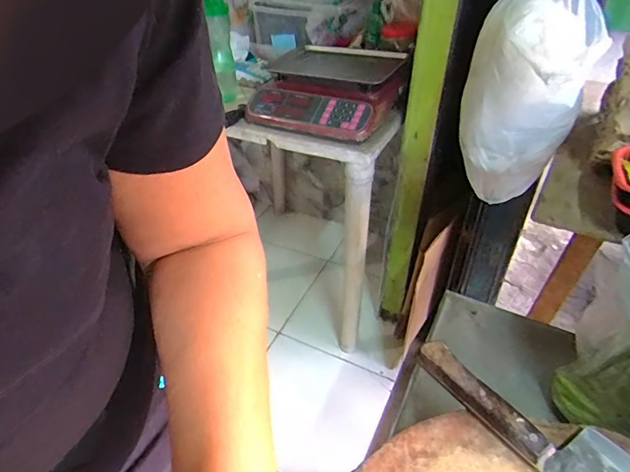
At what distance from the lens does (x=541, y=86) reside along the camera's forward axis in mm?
628

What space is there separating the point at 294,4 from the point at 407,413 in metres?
1.164

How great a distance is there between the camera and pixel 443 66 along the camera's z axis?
952 mm

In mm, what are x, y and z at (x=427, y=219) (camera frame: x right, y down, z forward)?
(273, -40, 1119)

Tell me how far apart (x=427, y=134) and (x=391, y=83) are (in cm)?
15.2

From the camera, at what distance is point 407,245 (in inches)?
49.46

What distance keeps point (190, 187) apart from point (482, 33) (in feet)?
2.323

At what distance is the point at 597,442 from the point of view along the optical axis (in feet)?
1.401

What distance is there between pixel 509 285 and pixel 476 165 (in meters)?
1.047

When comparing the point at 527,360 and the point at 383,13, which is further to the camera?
the point at 383,13

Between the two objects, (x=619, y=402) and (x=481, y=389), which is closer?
(x=481, y=389)

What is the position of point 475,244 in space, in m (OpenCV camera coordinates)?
(0.409, 0.022, 1.185)

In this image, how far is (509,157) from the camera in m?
0.777

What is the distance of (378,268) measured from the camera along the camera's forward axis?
5.257 feet

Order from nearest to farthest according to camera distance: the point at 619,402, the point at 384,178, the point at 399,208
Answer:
1. the point at 619,402
2. the point at 399,208
3. the point at 384,178

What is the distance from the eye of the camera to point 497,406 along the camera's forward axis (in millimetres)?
439

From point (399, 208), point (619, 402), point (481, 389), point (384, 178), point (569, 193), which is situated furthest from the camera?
point (384, 178)

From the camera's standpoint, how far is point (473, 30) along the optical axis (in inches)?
33.32

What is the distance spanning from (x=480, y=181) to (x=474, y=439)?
522 mm

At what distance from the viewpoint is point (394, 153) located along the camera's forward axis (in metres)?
1.565

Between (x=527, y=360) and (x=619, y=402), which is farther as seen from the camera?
(x=527, y=360)

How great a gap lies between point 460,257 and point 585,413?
0.703 metres

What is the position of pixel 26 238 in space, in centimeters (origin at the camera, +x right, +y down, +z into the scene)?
(-10.4, 0.1, 15.3)
